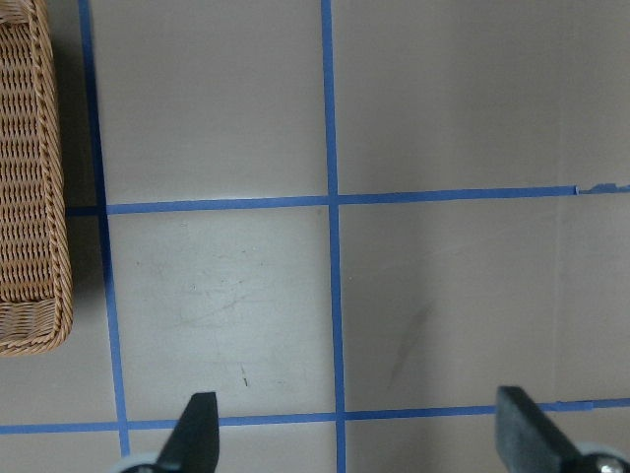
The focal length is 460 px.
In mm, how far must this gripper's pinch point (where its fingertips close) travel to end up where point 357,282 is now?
323

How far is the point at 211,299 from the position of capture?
0.48 metres

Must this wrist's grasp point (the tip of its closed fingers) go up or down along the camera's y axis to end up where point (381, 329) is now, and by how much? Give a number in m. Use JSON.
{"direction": "down", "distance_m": 0.042}

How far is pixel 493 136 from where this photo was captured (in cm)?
46.5

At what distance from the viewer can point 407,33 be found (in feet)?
1.48

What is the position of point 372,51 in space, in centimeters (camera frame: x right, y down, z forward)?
(5.3, -18.3, 45.4)

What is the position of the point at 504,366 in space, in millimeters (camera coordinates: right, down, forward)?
(201, 142, 495)

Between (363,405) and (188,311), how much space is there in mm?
216

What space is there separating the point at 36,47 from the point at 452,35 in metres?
0.39

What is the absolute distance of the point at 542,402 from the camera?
0.50m

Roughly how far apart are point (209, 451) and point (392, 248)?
36.4 centimetres

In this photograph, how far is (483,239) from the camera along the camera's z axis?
18.81 inches

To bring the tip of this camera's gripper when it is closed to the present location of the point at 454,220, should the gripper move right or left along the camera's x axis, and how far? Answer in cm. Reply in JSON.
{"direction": "right", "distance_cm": 12.9}

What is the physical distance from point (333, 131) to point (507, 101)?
7.04 inches

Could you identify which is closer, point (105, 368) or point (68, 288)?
point (68, 288)

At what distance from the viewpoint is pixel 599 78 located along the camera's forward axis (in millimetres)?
458

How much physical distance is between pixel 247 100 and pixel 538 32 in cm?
29.9

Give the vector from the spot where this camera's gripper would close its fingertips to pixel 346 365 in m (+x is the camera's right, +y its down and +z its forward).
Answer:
(0.017, 0.082, 0.333)

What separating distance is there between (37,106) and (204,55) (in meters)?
0.16

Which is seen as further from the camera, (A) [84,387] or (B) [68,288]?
(A) [84,387]

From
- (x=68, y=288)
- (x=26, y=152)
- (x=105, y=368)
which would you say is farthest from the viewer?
(x=105, y=368)

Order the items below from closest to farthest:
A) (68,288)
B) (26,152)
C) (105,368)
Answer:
1. (68,288)
2. (26,152)
3. (105,368)

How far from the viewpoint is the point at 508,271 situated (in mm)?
482

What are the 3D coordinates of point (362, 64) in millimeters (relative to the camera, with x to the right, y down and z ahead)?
(43, -171, 455)

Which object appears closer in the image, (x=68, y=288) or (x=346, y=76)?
(x=68, y=288)

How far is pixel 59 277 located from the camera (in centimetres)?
42.4

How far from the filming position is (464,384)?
497mm
